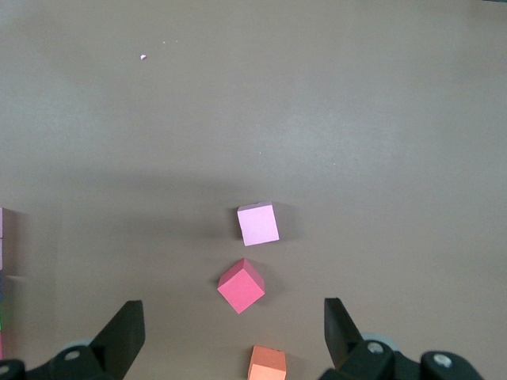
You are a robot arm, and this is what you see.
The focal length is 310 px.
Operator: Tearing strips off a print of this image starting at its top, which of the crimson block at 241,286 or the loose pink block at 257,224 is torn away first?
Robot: the loose pink block
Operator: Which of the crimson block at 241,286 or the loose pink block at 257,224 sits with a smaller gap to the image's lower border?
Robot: the crimson block
